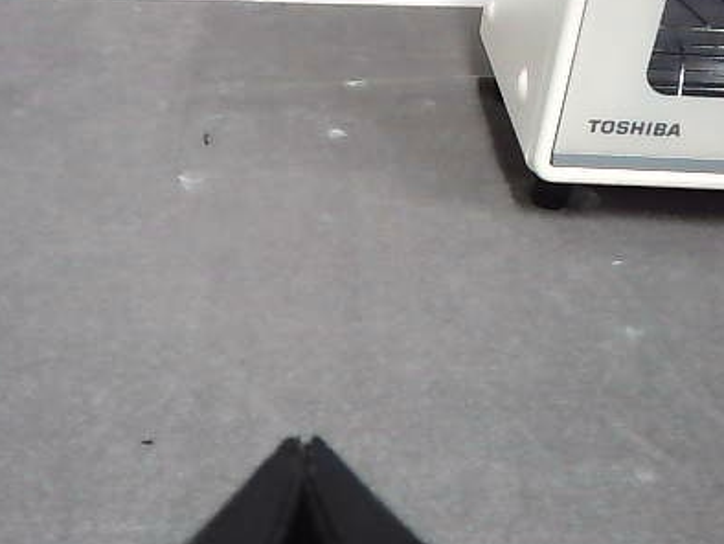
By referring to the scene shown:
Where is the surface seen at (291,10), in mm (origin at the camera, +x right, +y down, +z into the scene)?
(-57, -210, 676)

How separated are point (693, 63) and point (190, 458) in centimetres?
26.7

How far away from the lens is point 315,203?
41.6cm

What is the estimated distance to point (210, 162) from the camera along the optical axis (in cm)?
44.4

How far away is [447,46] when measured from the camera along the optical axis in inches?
24.27

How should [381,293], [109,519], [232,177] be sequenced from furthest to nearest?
[232,177]
[381,293]
[109,519]

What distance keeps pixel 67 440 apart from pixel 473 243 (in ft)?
0.67

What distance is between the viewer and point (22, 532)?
240mm

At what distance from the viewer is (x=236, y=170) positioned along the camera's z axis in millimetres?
440

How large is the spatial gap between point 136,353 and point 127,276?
5.3 cm

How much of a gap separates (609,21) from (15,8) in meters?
0.48

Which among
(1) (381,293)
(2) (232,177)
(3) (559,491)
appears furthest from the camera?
(2) (232,177)

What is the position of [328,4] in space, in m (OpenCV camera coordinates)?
(-0.028, -0.218, 0.689)

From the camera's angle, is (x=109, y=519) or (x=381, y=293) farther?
(x=381, y=293)

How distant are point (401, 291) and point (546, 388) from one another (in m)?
0.08

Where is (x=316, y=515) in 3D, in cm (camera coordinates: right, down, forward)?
(-0.6, 3.0, 10.3)

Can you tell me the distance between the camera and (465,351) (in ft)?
1.07

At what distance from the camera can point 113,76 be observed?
539mm

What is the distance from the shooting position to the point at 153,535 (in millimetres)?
242

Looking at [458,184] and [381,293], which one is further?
[458,184]

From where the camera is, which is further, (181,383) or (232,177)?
(232,177)

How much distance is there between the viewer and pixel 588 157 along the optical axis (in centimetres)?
39.2

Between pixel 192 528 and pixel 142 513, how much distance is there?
0.02 m
